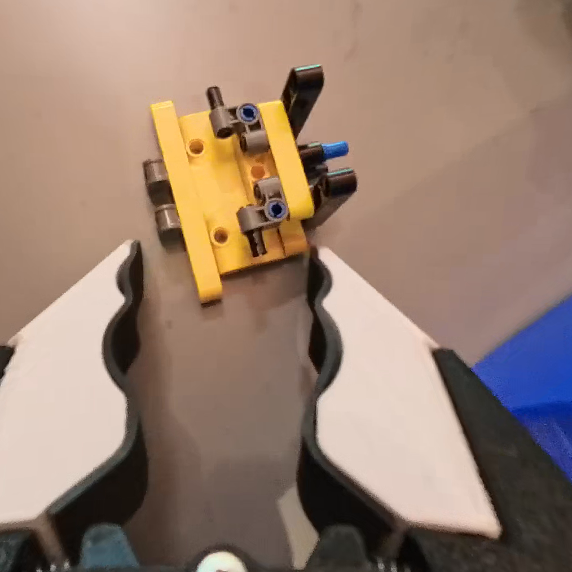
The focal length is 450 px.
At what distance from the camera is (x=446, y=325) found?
17.3 cm

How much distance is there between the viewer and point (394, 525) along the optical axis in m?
0.07

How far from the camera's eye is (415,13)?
191 mm

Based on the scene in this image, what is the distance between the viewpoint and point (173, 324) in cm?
14.9

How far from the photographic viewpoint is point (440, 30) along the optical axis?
0.19m

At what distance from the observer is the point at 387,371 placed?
0.09m

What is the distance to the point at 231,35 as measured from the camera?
0.561ft

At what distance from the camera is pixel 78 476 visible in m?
0.06

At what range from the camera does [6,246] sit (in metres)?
0.14
